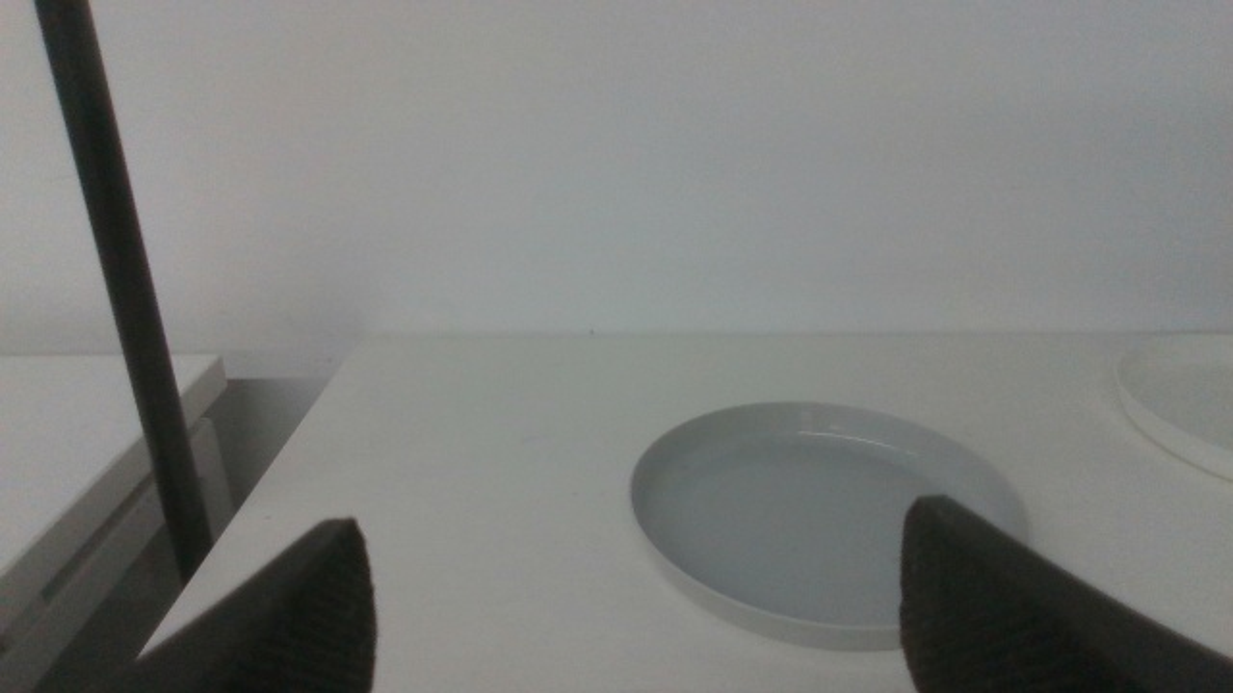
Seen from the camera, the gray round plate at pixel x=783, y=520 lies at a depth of 17 inches.
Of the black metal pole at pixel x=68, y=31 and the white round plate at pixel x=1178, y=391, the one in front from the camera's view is the black metal pole.
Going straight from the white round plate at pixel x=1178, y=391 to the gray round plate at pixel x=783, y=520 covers 12 inches.
